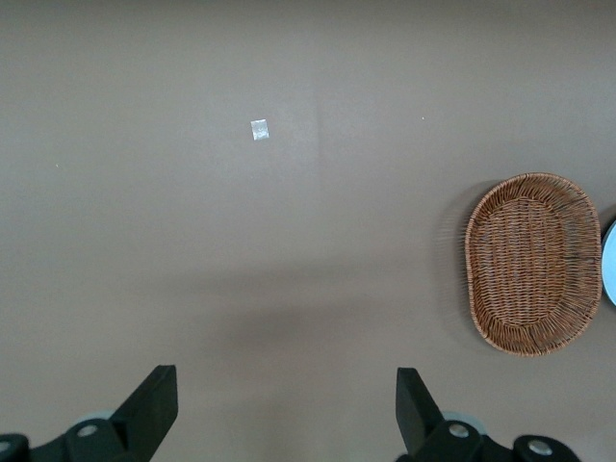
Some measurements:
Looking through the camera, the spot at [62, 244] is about 58 cm away.
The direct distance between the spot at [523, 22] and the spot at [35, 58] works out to 75 cm.
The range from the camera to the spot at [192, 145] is 58 cm.
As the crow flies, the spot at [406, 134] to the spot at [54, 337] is 65 cm.
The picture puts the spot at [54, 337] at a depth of 60 cm.
